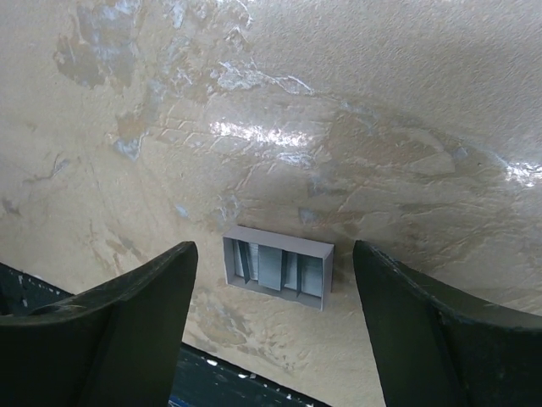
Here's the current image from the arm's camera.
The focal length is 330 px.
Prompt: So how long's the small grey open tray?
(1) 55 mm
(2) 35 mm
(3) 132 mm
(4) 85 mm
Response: 1

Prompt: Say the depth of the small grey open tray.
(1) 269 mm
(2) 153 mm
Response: 2

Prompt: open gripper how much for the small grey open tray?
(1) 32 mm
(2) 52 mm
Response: 1

